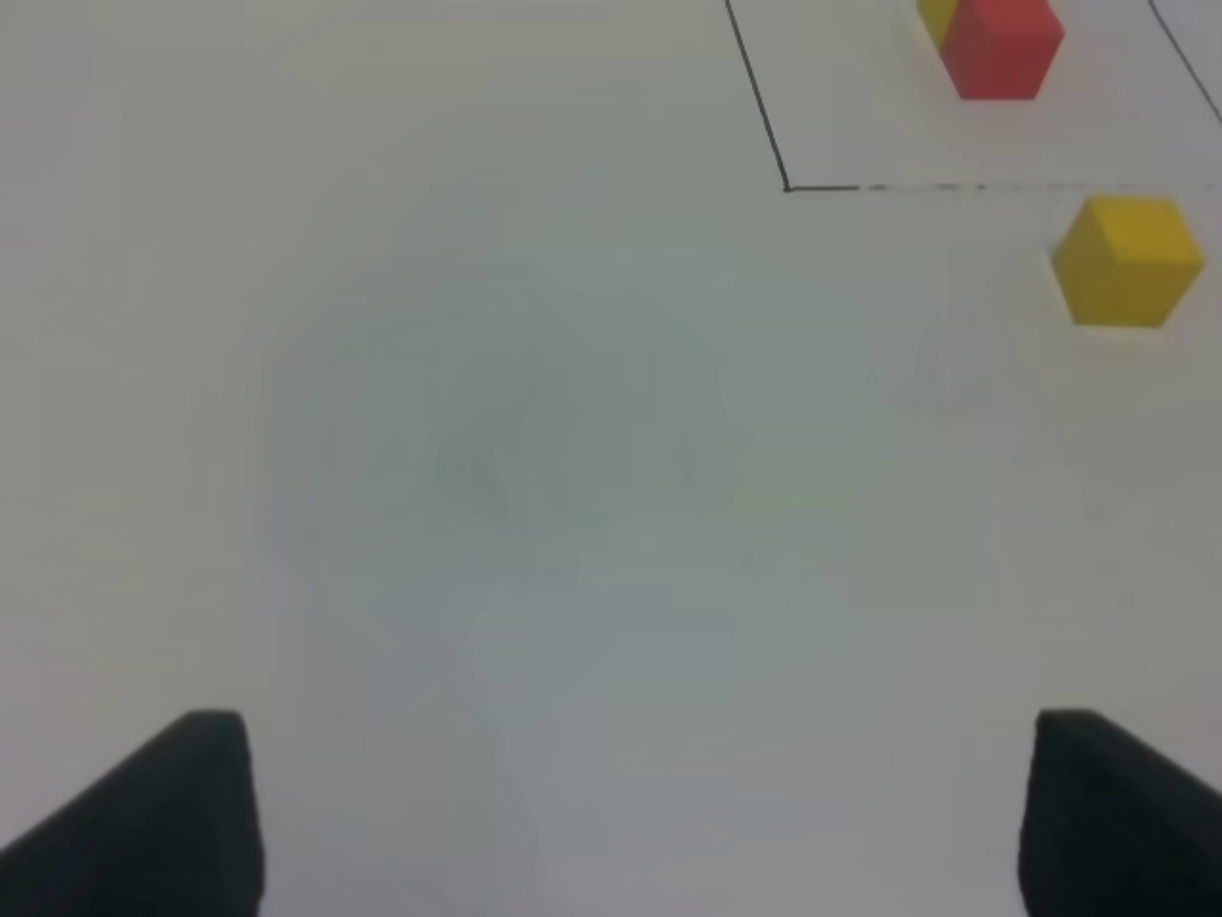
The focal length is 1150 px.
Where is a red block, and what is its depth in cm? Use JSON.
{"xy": [999, 48], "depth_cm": 57.2}
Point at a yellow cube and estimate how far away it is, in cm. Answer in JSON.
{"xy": [1127, 262], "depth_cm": 47.8}
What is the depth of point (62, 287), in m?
0.458
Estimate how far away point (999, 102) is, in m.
0.596
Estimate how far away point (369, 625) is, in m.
0.383
